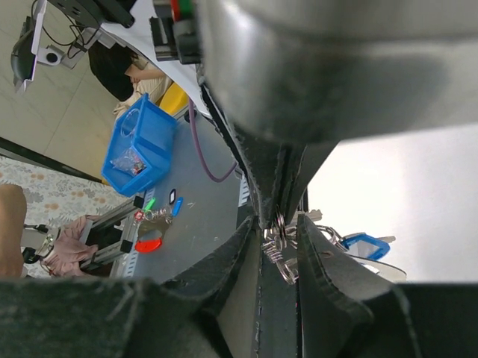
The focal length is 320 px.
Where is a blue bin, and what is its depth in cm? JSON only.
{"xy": [144, 130], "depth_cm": 81.7}
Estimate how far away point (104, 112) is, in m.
2.634
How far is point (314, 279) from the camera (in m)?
0.080
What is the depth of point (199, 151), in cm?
72.8
